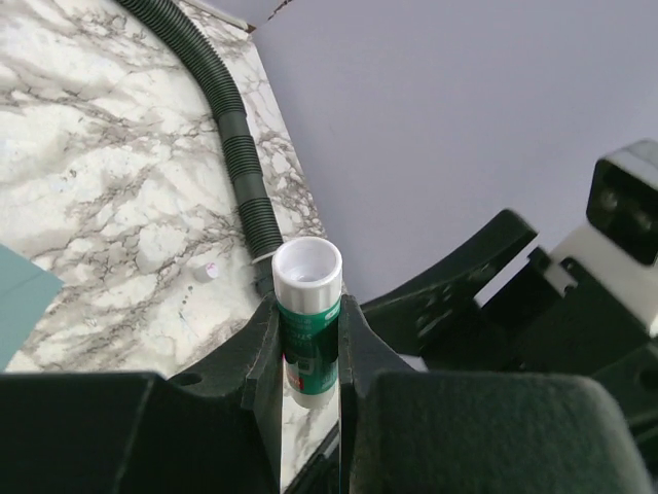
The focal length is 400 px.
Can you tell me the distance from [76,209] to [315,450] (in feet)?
1.417

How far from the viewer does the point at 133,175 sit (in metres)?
0.448

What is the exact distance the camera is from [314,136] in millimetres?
805

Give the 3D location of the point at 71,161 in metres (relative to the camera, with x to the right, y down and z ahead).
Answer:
(-0.256, -0.089, 0.391)

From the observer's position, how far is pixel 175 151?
516 millimetres

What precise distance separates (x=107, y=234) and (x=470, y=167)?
0.562 metres

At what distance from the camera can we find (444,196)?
0.720 m

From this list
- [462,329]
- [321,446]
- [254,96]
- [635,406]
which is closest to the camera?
[635,406]

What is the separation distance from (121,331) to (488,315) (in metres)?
0.332

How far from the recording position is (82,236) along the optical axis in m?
0.378

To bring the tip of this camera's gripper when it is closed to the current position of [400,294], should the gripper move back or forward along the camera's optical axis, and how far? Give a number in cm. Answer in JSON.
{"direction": "forward", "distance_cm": 5.8}

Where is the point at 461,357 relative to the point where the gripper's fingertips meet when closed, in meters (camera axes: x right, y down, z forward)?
(0.079, 0.040, 0.076)

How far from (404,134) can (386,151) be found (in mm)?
46

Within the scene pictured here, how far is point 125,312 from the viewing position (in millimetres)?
391

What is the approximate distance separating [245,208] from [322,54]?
1.276 feet

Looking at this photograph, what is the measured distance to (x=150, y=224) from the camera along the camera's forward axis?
0.447 m

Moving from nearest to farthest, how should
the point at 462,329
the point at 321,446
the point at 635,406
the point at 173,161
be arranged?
the point at 635,406 → the point at 462,329 → the point at 173,161 → the point at 321,446

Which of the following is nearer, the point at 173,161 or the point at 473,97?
the point at 173,161

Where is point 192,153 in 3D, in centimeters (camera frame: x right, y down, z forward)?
(-18.9, -13.2, 54.3)

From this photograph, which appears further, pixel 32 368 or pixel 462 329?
pixel 32 368

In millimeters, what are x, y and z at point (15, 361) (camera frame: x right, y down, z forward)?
(-241, 83, 303)

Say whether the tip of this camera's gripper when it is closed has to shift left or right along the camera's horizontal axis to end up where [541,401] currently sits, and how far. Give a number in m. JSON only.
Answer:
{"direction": "right", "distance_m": 0.023}

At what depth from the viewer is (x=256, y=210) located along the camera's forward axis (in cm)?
56.6

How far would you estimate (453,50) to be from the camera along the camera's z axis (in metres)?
0.669

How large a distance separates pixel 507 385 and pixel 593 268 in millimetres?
200

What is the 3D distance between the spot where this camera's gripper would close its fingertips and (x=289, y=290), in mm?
41

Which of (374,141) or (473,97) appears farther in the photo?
(374,141)
